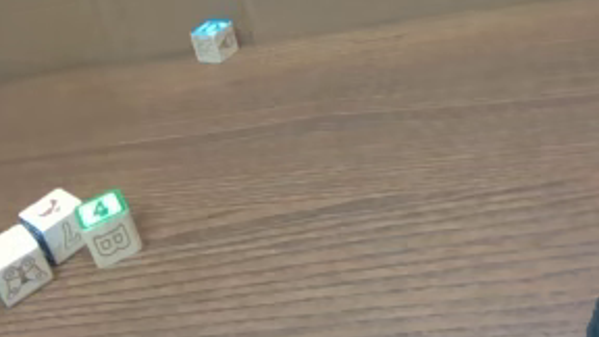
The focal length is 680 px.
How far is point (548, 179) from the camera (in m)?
0.380
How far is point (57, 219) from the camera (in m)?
0.407
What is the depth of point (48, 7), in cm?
68.5
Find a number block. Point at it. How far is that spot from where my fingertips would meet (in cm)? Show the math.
Where the fingertips would meet: pixel (267, 318), depth ≈ 9.5 cm
Number block: pixel (105, 221), depth ≈ 39.5 cm
Ahead = object depth − fingertip depth = 39.5 − 9.5 = 30.0 cm
Right of the fingertips ≈ -9.6 cm
Down from the fingertips ≈ 5.4 cm
Total distance = √(ahead² + right² + down²) = √(30.0² + (-9.6)² + 5.4²) = 32.0 cm
